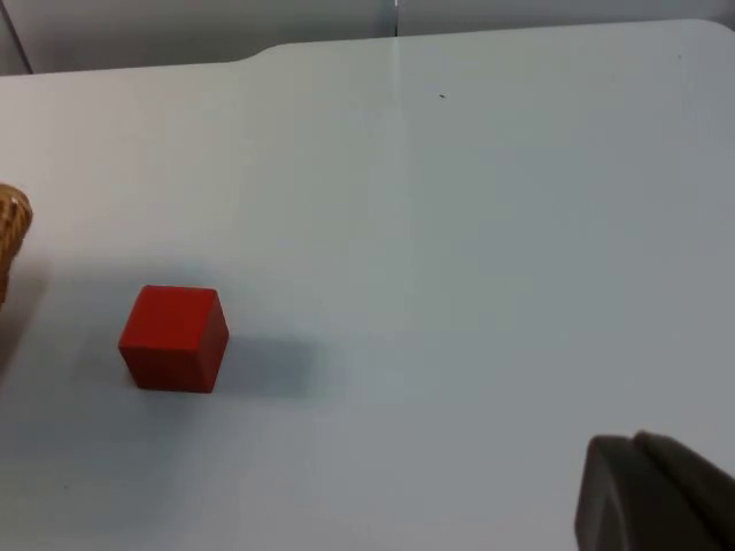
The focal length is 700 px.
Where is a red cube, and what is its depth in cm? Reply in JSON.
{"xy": [175, 338], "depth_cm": 42.8}
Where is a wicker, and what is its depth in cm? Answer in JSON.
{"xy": [18, 224], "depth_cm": 42.9}
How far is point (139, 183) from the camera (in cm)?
59.9
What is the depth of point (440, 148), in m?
0.621
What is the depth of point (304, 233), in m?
0.554
